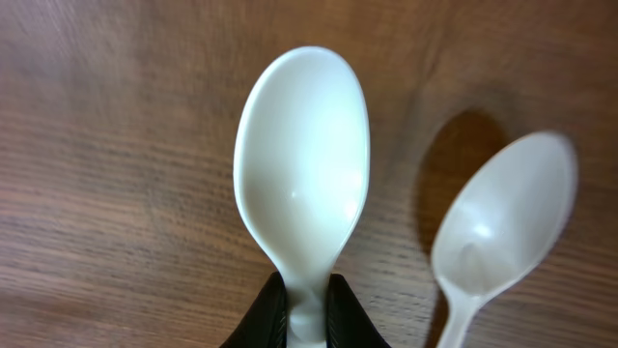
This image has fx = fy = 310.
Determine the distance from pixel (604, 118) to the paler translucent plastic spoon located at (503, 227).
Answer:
4.7 cm.
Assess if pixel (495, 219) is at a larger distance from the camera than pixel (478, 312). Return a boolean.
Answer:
False
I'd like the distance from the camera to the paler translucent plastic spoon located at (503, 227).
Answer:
9.7 cm.
